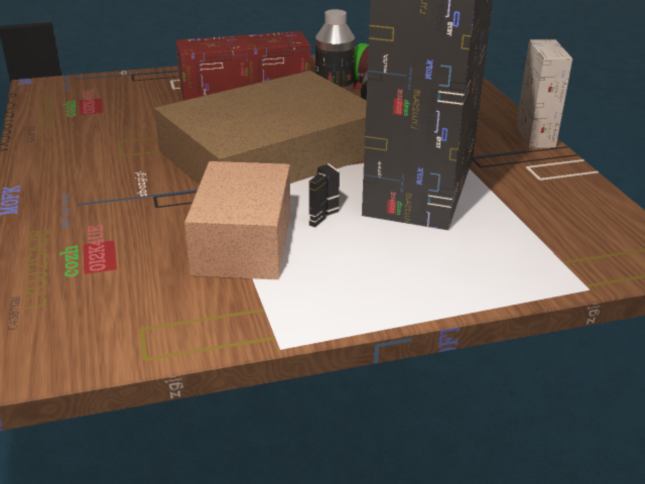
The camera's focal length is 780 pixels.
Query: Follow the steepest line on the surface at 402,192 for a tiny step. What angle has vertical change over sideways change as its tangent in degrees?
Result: 90
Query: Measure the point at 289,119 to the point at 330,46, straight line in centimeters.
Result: 22.1
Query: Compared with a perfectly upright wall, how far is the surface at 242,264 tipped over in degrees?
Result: 0
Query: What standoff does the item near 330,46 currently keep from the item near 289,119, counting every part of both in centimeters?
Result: 5.6
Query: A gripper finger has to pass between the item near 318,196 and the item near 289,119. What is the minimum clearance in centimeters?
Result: 8.2
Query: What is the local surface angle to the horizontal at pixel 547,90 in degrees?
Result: 90
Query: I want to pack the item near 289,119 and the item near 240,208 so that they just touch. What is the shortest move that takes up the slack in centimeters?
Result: 1.4
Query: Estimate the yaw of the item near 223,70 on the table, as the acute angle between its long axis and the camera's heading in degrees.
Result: 75
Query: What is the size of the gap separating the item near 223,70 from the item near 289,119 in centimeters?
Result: 6.0
